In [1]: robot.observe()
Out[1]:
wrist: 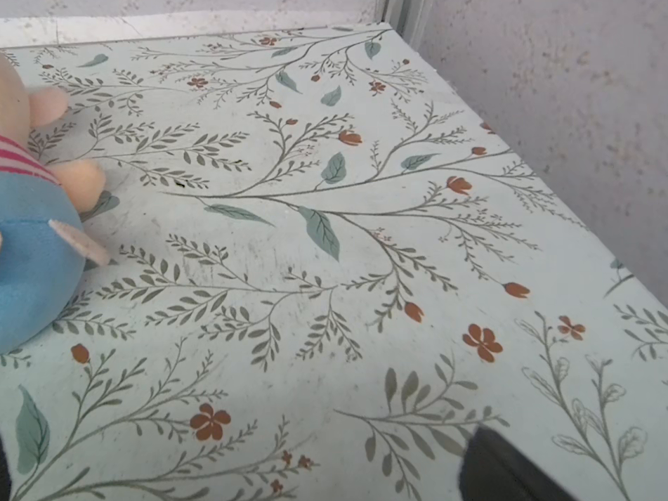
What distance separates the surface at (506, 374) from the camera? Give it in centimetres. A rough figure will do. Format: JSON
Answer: {"value_cm": 24}
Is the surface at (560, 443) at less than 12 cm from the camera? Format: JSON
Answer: {"value": false}
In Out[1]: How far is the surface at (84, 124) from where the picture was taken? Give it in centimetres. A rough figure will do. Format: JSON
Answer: {"value_cm": 29}
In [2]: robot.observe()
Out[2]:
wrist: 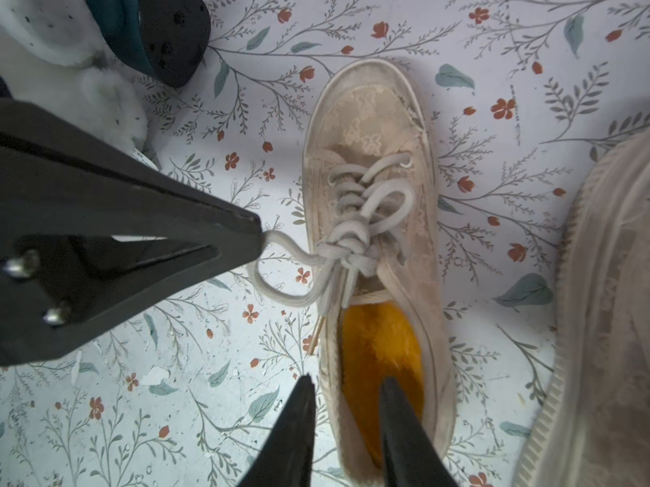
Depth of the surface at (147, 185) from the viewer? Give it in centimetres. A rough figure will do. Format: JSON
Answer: {"value_cm": 8}
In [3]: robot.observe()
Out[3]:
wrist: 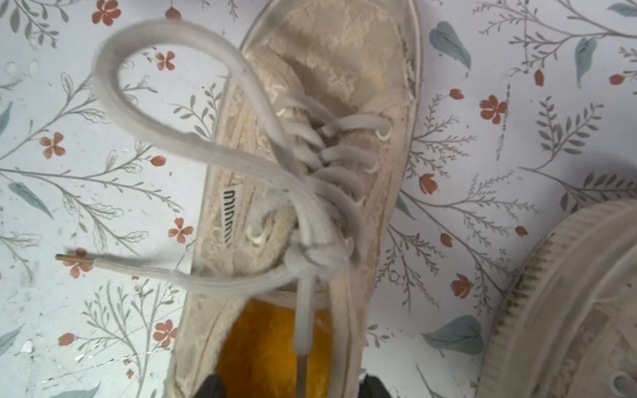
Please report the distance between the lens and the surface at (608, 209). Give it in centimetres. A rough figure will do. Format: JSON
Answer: {"value_cm": 18}
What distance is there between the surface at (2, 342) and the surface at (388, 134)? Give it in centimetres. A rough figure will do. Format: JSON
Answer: {"value_cm": 21}
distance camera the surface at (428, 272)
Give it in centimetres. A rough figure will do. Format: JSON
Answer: {"value_cm": 19}
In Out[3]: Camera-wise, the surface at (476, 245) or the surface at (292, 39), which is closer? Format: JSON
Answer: {"value": "surface at (292, 39)"}
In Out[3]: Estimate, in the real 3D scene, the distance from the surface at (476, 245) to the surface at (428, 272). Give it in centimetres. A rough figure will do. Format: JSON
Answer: {"value_cm": 3}
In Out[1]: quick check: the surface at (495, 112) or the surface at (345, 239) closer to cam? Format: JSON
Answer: {"value": "surface at (345, 239)"}
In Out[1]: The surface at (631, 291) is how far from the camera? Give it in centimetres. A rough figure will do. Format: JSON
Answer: {"value_cm": 28}
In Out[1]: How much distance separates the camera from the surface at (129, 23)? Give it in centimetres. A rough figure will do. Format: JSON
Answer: {"value_cm": 42}
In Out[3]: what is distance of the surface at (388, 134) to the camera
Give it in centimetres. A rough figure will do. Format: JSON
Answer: {"value_cm": 15}
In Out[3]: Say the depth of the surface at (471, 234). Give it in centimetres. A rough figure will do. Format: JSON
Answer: {"value_cm": 20}
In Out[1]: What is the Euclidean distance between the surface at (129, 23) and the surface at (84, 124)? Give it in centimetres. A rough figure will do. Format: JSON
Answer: {"value_cm": 18}
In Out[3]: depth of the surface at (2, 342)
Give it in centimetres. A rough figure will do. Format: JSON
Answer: {"value_cm": 16}
